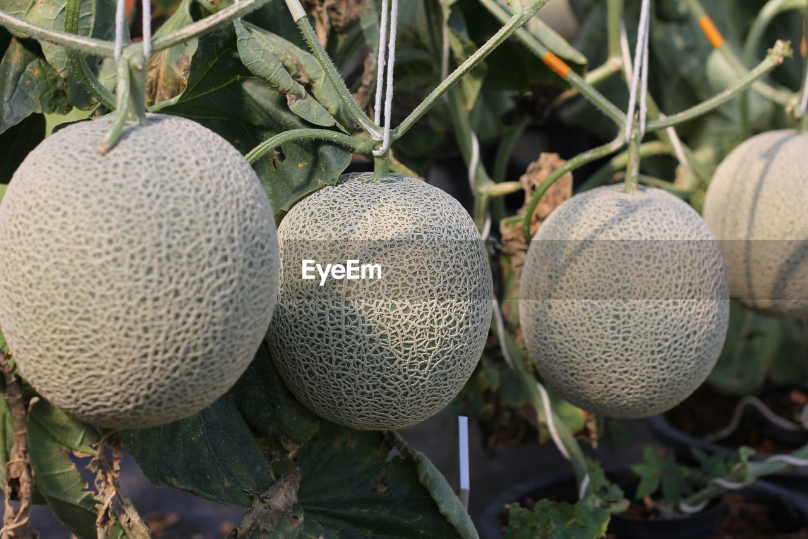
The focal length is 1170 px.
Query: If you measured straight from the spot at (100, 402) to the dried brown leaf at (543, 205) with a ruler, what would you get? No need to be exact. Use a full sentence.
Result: Going straight from the spot at (100, 402) to the dried brown leaf at (543, 205) covers 0.43 meters.
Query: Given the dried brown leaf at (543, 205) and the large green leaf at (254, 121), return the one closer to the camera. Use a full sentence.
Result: Of the dried brown leaf at (543, 205) and the large green leaf at (254, 121), the lower depth value goes to the large green leaf.
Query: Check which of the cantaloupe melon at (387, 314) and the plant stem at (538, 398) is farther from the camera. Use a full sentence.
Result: In terms of distance to the camera, between the cantaloupe melon at (387, 314) and the plant stem at (538, 398) the larger belongs to the plant stem.
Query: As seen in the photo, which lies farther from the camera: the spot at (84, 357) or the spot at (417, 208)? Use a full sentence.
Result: Measured from the camera, the farther of the spot at (84, 357) and the spot at (417, 208) is the spot at (417, 208).
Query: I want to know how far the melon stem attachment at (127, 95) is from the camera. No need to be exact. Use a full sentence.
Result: The camera sees the melon stem attachment at (127, 95) at a depth of 0.54 meters.
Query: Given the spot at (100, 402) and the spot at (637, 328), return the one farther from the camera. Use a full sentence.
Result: Comparing the spot at (637, 328) and the spot at (100, 402), the more distant object is the spot at (637, 328).
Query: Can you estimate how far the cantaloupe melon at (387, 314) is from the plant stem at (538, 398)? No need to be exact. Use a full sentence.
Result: The plant stem at (538, 398) and the cantaloupe melon at (387, 314) are 0.29 meters apart.
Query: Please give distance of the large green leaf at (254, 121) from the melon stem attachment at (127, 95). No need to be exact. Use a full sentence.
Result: Taking depth into account, the large green leaf at (254, 121) and the melon stem attachment at (127, 95) are 0.16 meters apart.
